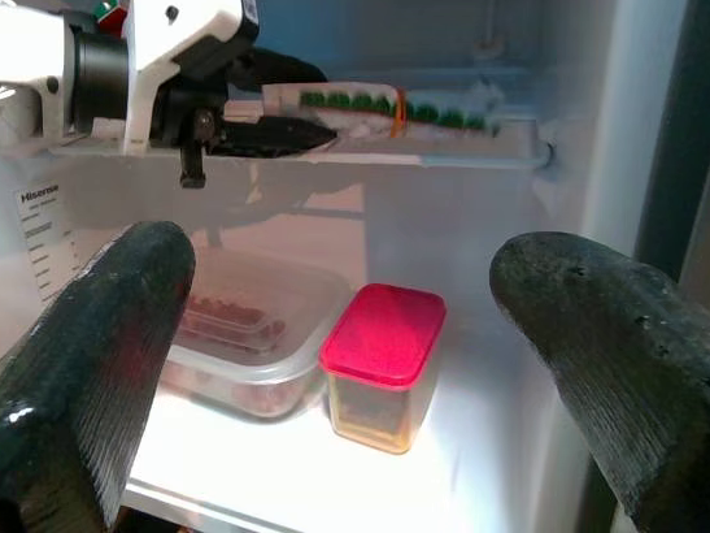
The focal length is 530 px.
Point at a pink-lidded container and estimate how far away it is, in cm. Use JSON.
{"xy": [378, 356], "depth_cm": 30.4}
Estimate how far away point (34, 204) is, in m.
0.378
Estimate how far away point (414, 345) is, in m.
0.310
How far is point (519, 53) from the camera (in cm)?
43.4
